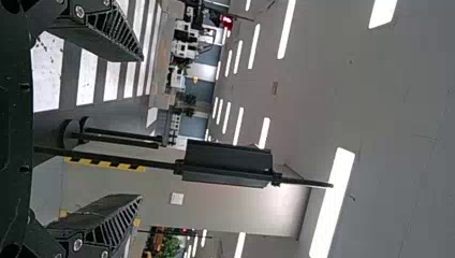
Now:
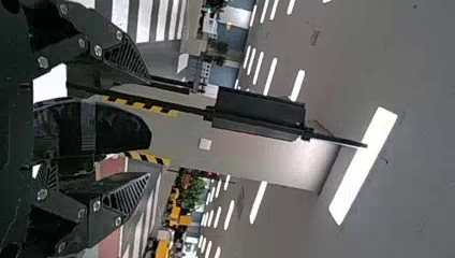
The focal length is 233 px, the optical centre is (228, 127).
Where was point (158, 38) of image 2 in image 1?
[126, 95]
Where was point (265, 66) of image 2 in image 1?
[233, 115]
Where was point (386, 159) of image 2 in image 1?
[353, 196]
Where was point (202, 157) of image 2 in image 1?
[175, 213]
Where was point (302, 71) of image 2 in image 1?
[267, 118]
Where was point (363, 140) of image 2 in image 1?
[329, 180]
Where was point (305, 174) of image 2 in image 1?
[281, 220]
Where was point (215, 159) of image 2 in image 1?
[188, 214]
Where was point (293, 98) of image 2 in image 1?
[261, 144]
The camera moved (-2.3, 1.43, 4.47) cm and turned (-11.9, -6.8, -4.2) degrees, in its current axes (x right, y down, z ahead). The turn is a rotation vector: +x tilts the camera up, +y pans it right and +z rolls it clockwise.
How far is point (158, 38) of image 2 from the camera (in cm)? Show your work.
Match in image 1: (126, 95)
Lens distortion: small
Without the rotation = (126, 95) rotated by (11.9, 6.8, 4.2) degrees = (157, 39)
Parallax in x = 157 − 158 = -1 px, too small to triangulate
Depth by eye ≈ 370.6 cm
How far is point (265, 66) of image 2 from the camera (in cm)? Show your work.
Match in image 1: (233, 115)
Lens distortion: small
Without the rotation = (233, 115) rotated by (11.9, 6.8, 4.2) degrees = (264, 66)
Parallax in x = 264 − 265 = -1 px, too small to triangulate
Depth by eye ≈ 708.2 cm
